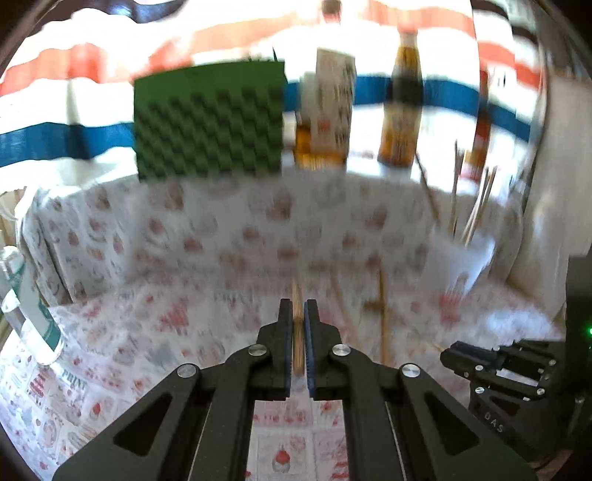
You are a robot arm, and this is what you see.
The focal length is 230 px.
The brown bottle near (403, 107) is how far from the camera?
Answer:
Approx. 25.2 centimetres.
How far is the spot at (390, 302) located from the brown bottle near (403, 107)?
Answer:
Approx. 27.4 centimetres.
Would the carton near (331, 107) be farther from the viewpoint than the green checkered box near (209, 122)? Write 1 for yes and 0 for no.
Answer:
1
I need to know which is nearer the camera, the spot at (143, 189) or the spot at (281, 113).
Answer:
The spot at (281, 113).
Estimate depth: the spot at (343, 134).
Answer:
Approx. 25.8 centimetres.
